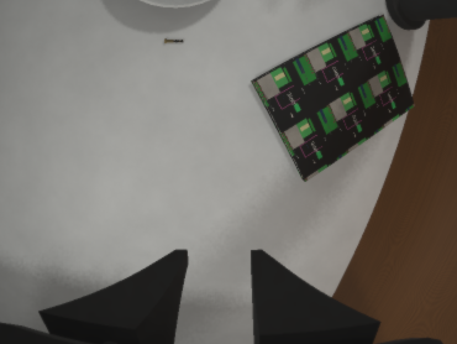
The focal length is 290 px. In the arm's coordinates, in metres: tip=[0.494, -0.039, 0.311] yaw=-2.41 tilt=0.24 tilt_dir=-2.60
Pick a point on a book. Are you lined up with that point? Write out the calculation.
Book: at (336, 94)
Spot straight below the gripper: (184, 133)
Gap right in the picture ~ 0.215 m
Gap up in the picture ~ 0.050 m
Picture right, in the arm's axes = (cos(yaw), sin(yaw)) = (cos(-2.41), sin(-2.41)) = (-0.744, -0.668)
Picture up, in the arm's axes = (-sin(yaw), cos(yaw)) = (0.668, -0.744)
Move = gap right * picture right + gap up * picture up = 0.215 * (-0.744, -0.668) + 0.050 * (0.668, -0.744) = (-0.127, -0.181) m
Goal = tip + move = (0.494, -0.039) + (-0.127, -0.181) = (0.367, -0.220) m
Length of the move = sqrt((-0.127)**2 + (-0.181)**2) = 0.221 m
Lined up (within 0.02 m)? 0.221 >= 0.02, so no
